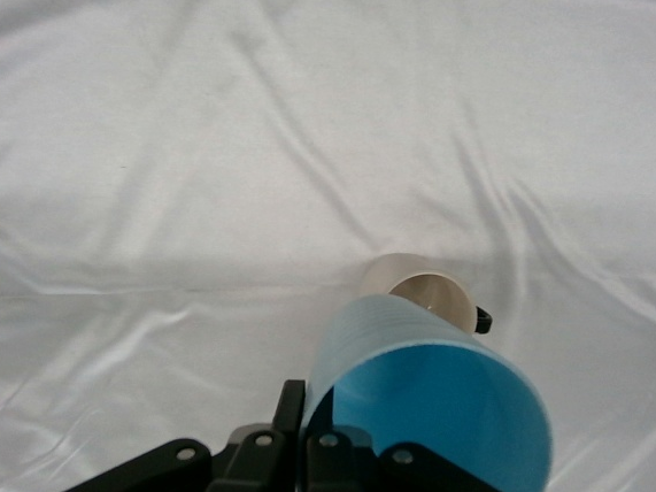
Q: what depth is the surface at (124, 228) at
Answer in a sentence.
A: Measured from the camera, the surface at (124, 228) is 42.2 centimetres away.
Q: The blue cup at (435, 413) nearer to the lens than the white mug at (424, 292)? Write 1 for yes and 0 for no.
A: 1
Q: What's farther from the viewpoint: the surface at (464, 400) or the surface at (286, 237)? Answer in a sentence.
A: Checking the surface at (464, 400) against the surface at (286, 237), the farther from the camera turns out to be the surface at (286, 237).
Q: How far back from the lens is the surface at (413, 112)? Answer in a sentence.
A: The surface at (413, 112) appears at a camera distance of 43.3 centimetres.
